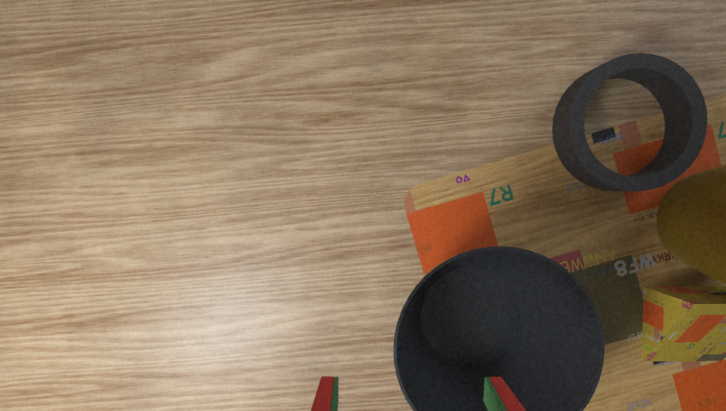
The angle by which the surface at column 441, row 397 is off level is 68 degrees.
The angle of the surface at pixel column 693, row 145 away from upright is 90 degrees.
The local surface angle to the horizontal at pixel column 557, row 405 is 72 degrees.
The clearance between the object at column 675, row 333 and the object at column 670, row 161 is 7.7 cm.
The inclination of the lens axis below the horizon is 88 degrees.
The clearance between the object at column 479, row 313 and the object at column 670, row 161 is 8.0 cm.
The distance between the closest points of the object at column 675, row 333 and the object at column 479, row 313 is 7.8 cm.
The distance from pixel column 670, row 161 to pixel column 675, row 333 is 12.4 cm.
